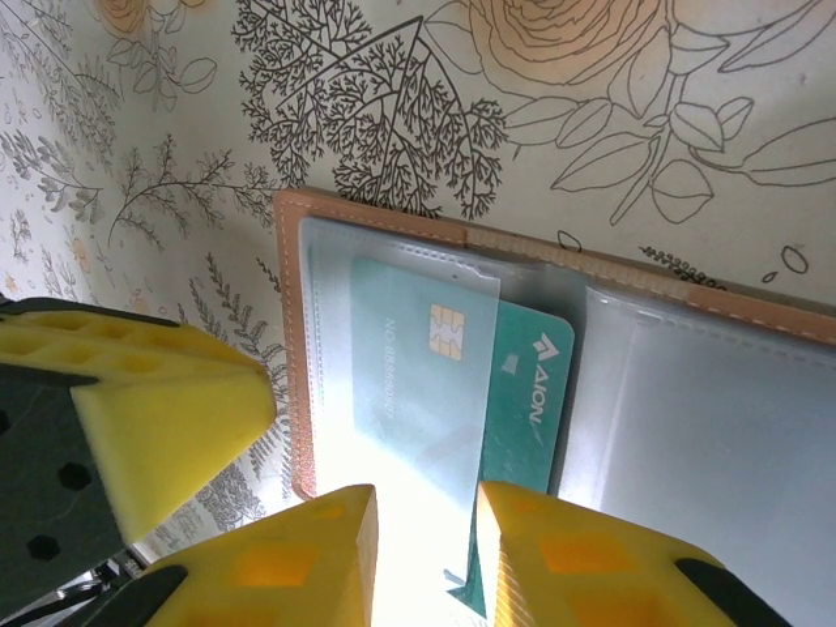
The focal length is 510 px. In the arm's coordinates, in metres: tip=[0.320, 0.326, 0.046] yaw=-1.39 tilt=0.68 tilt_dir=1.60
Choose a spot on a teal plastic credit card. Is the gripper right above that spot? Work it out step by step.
Teal plastic credit card: at (529, 405)
Where the gripper would land: (493, 448)
Gap right in the image ~ 0.009 m
Gap up in the image ~ 0.014 m
Image right, in the arm's axes = (cos(yaw), sin(yaw)) = (cos(-1.39), sin(-1.39)) = (0.180, -0.984)
Image up, in the arm's axes = (-sin(yaw), cos(yaw)) = (0.984, 0.180)
Move = gap right * image right + gap up * image up = 0.009 * (0.180, -0.984) + 0.014 * (0.984, 0.180) = (0.015, -0.006) m
Target = tip + move = (0.320, 0.326) + (0.015, -0.006) = (0.335, 0.320) m
Distance to move = sqrt(0.015**2 + (-0.006)**2) = 0.016 m
Lined up (within 0.02 m)? 0.016 < 0.02, so yes
